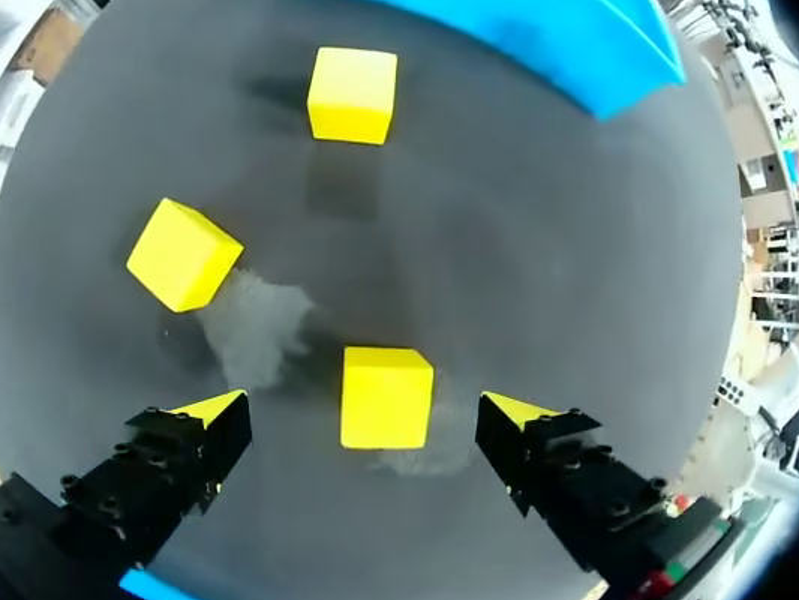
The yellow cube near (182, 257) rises 1.2 inches from the table.
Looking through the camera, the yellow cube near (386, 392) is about 3.9 inches away.
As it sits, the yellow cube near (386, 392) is 1.2 inches tall.
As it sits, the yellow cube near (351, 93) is 1.2 inches tall.
